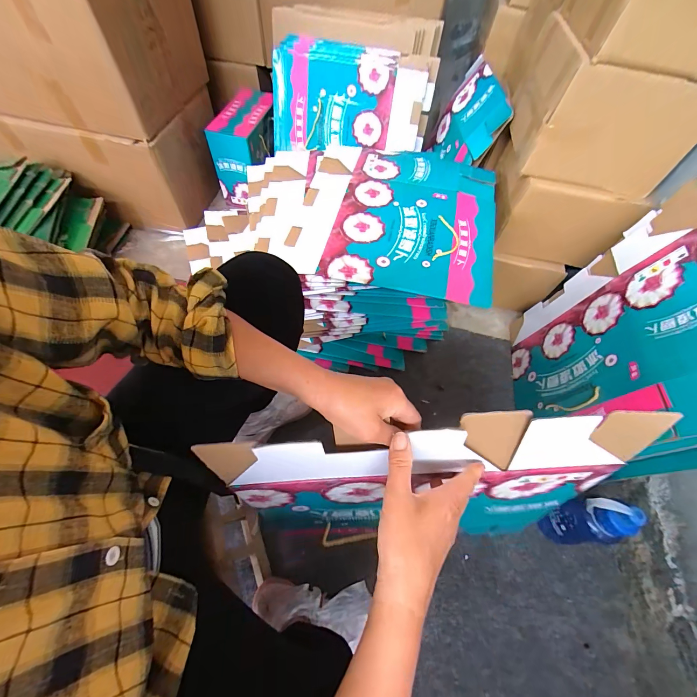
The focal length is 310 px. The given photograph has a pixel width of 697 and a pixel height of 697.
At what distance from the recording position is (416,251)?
26.49 inches

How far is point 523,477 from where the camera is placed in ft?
1.241

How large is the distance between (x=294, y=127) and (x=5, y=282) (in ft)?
3.664

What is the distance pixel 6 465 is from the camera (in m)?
0.194

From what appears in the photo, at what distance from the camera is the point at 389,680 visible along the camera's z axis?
0.204 m

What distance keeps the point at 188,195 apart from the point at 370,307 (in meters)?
1.097

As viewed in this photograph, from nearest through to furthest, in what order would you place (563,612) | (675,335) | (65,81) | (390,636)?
1. (390,636)
2. (675,335)
3. (563,612)
4. (65,81)

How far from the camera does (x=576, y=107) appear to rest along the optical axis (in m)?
0.614

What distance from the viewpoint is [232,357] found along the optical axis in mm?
301

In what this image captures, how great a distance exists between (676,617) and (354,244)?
890 mm

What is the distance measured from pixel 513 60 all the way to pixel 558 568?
63.40 inches

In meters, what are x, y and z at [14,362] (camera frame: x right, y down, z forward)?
(-0.218, 0.009, 0.202)

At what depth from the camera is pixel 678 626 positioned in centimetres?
52.3

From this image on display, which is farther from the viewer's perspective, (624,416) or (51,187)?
(51,187)

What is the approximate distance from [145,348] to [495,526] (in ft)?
2.047

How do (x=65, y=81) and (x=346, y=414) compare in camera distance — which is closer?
(x=346, y=414)

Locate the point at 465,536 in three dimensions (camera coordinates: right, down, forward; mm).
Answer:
(253, 407, 672)

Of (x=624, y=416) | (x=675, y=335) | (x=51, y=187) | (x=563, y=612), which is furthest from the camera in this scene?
(x=51, y=187)

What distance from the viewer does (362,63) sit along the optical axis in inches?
38.64

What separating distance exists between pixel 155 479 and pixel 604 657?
860mm

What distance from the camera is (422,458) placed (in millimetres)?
331

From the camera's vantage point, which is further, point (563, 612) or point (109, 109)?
point (109, 109)

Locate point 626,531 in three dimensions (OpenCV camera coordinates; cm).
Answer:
(47.8, 31.4, 53.2)
